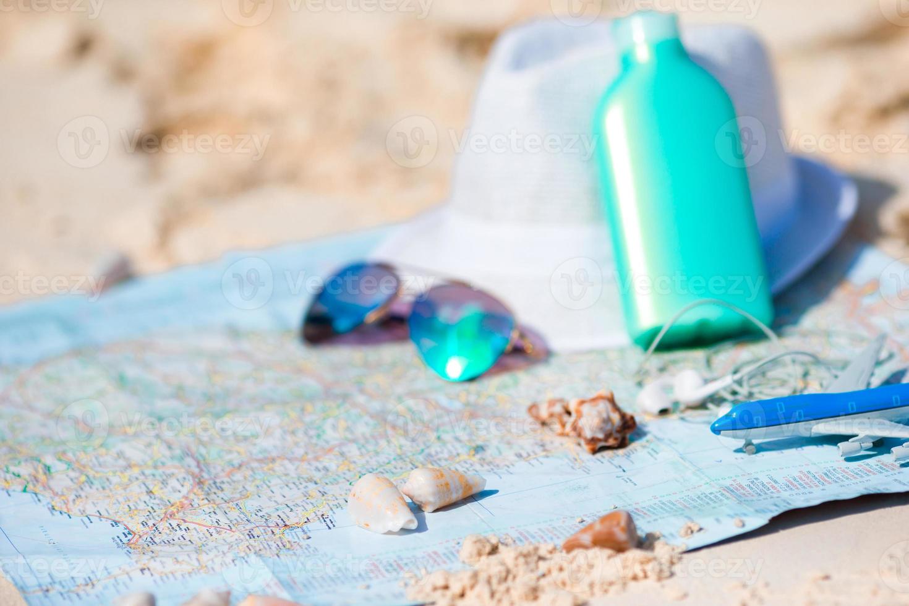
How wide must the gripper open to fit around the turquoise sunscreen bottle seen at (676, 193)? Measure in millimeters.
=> ~69 mm
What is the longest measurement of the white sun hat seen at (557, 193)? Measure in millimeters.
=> ~249 mm
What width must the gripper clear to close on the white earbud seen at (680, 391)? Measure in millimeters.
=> ~14 mm
